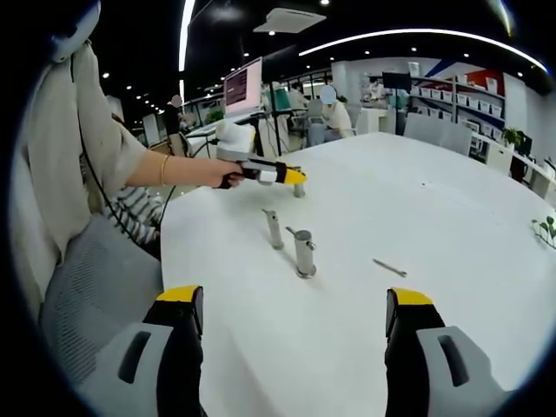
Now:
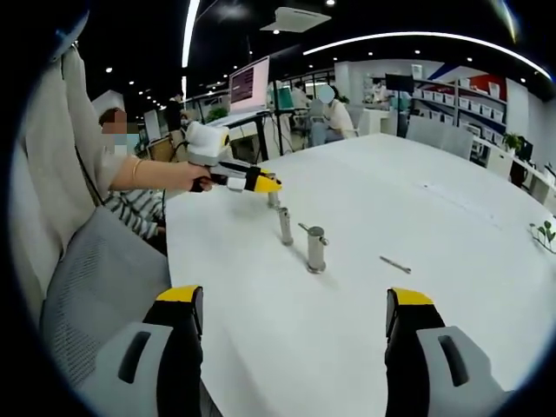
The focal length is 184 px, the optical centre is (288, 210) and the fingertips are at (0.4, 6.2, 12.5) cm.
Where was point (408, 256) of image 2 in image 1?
[405, 257]
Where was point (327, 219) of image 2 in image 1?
[320, 221]
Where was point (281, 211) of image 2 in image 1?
[269, 214]
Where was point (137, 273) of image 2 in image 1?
[132, 278]
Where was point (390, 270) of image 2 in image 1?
[384, 273]
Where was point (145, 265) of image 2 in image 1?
[139, 270]
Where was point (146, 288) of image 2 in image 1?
[141, 294]
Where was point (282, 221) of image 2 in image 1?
[271, 225]
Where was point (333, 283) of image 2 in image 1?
[324, 287]
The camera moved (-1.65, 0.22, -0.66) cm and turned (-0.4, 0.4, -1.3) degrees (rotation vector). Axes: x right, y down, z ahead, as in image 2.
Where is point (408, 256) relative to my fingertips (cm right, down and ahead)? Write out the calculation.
Match in image 1: (405, 257)
Lens distortion: too large to triangulate
Estimated depth ≈ 22.7 cm
Right of the camera ≈ 17.9 cm
Down from the camera ≈ 6.9 cm
From the fingertips = (right, down, depth) − fingertips = (17.9, 6.9, 22.7) − (0.4, 6.2, 12.5) = (17.5, 0.7, 10.2) cm
Is that point where the fingertips would close? no
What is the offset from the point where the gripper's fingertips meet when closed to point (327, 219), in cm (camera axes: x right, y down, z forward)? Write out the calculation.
Match in image 1: (320, 221)
Lens distortion: small
Without the rotation = (320, 221) rotated by (0.4, -0.4, 1.3) degrees = (318, 220)
Shift in x = 318 − 327 = -9 px, too small to triangulate
Estimated depth ≈ 32.8 cm
Right of the camera = (x − centre x) × depth / focal length = (327 − 288) × 32.8 / 184 = 7.0 cm
Down from the camera = (y − centre y) × depth / focal length = (219 − 210) × 32.8 / 184 = 1.6 cm
From the fingertips = (right, down, depth) − fingertips = (7.0, 1.6, 32.8) − (0.4, 6.2, 12.5) = (6.6, -4.6, 20.3) cm
Is that point where the fingertips would close? no
